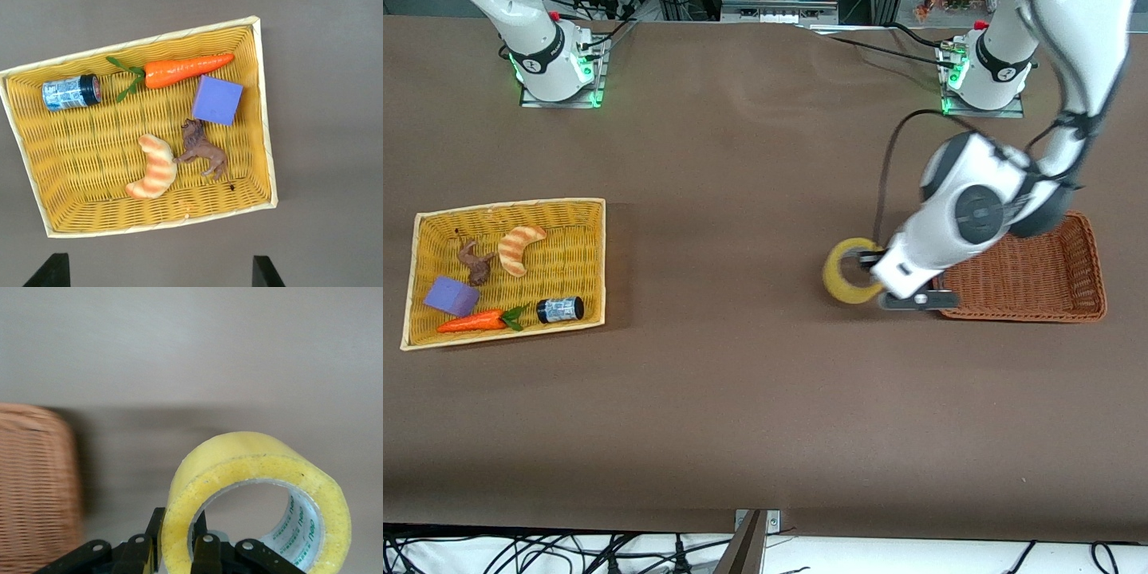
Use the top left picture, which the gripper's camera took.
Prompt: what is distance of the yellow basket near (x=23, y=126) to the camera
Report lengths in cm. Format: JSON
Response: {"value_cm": 47.3}

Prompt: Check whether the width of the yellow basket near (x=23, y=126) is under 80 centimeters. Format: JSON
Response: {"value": true}

